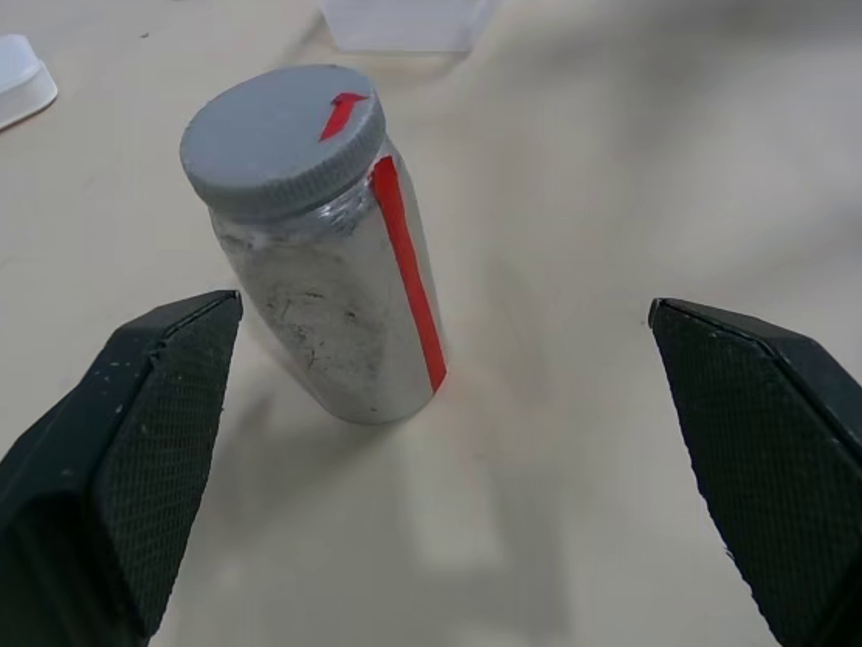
Q1. What's the actual width across the jar (inches)? Tell me briefly.
A1. Probably around 1.8 inches.

Q2. the depth at the lid (inches)? Tell me briefly.
A2. It's about 5.1 inches away.

Q3. Distance of the lid relative to the jar (inches)? Tell me briefly.
A3. ~1.7 inches

Q4. Checking: how far is the jar from my camera right now (inches)? Tell me briefly.
A4. Maybe 5.9 inches.

